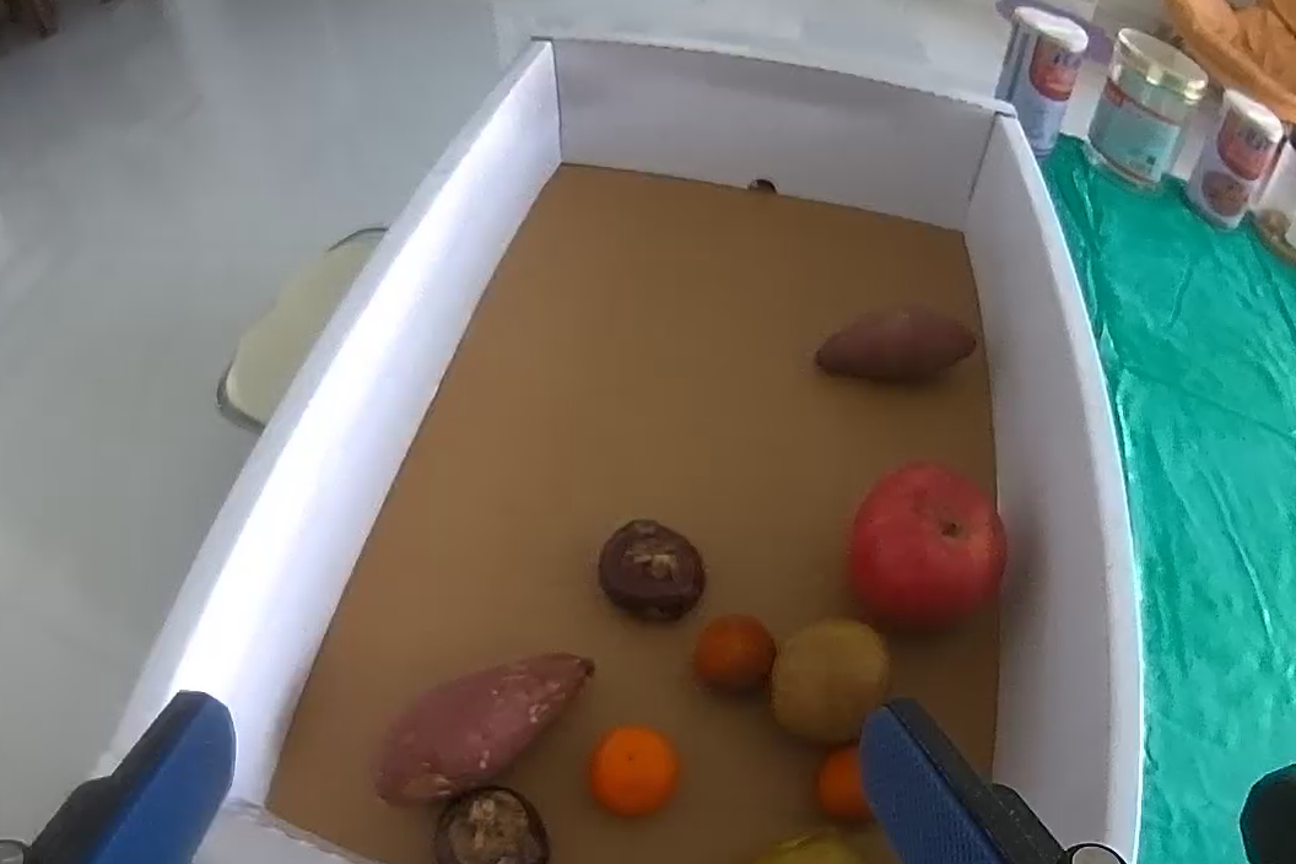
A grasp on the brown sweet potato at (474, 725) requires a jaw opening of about 0.04 meters.
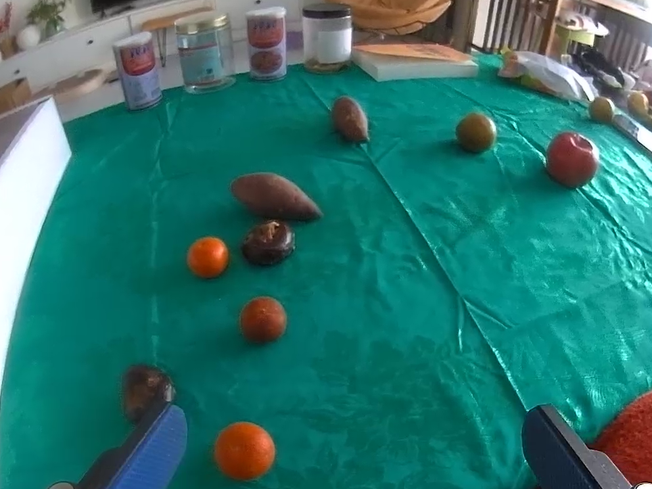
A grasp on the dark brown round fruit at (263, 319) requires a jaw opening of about 0.03 meters.
